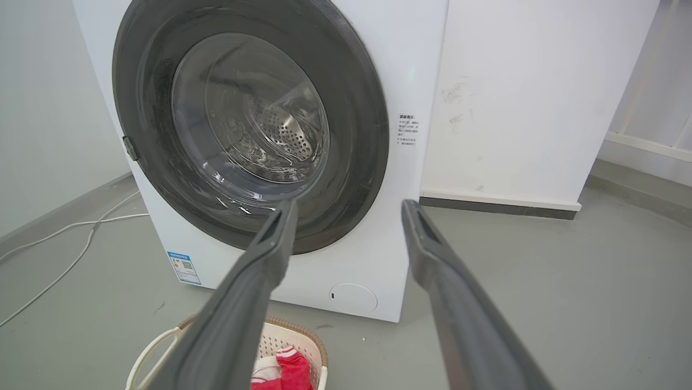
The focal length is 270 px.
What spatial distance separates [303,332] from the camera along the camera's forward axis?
492 mm

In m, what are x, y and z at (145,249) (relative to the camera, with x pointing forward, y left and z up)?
(0.919, 0.697, -0.195)

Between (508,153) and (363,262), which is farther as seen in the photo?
(508,153)

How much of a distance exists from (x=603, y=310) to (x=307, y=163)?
87.4cm

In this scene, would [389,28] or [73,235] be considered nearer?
[389,28]

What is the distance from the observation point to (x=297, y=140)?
20.26 inches

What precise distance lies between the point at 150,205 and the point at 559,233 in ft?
4.297

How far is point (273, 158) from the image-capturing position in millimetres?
548

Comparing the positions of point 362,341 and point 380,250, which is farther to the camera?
point 362,341

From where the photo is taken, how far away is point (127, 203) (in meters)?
1.174

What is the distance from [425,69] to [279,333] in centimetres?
52.6

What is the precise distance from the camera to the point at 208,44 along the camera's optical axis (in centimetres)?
42.3

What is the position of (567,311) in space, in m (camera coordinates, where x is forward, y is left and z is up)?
(0.681, -0.596, -0.314)

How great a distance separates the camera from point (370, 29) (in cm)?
35.3

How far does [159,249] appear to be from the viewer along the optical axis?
91.6 centimetres

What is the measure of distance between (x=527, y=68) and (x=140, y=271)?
1381mm

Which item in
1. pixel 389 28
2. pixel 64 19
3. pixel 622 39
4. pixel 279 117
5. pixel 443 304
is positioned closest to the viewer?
pixel 443 304

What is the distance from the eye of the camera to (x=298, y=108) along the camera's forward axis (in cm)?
47.4

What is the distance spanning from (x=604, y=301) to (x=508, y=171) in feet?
1.598

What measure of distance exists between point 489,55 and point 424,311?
0.792m

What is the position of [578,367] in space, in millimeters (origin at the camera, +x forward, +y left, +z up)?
(558, -524, -386)

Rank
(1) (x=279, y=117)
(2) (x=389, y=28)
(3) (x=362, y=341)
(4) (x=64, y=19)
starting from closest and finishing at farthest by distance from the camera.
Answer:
(2) (x=389, y=28) → (1) (x=279, y=117) → (3) (x=362, y=341) → (4) (x=64, y=19)

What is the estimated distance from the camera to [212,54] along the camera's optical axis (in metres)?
0.436
